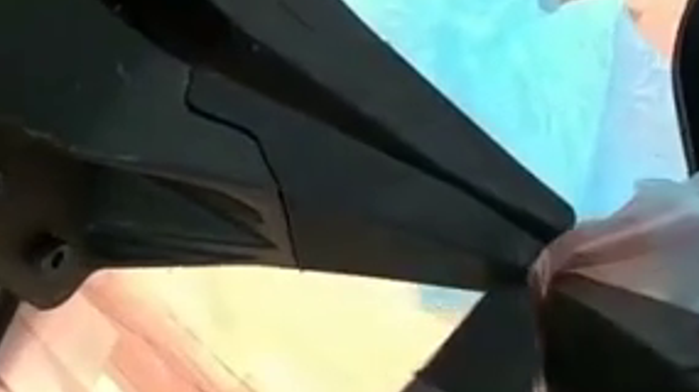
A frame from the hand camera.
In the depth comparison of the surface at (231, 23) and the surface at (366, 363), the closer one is the surface at (231, 23).
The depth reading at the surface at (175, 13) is 11.6 cm.
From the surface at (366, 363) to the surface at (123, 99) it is 33.9 cm.
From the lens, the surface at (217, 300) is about 48.8 cm away.
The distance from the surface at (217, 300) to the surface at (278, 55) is 39.5 cm.
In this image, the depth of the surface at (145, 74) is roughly 10.2 cm.
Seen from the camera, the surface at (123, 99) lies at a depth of 10.1 cm.
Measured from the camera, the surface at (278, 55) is 10.7 cm away.
